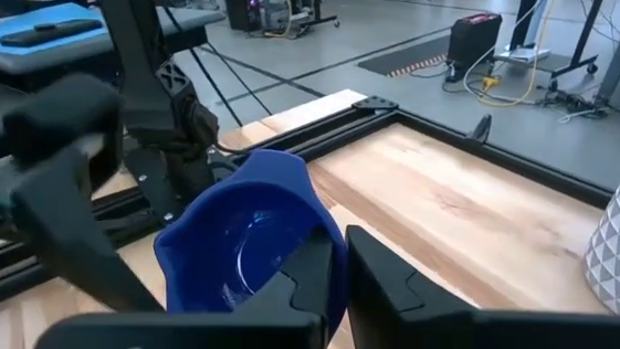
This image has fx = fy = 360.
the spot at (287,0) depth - 548 cm
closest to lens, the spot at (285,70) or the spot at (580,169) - the spot at (580,169)
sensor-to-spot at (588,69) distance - 319 cm
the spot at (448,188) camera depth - 48 cm
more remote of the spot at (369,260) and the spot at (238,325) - the spot at (369,260)
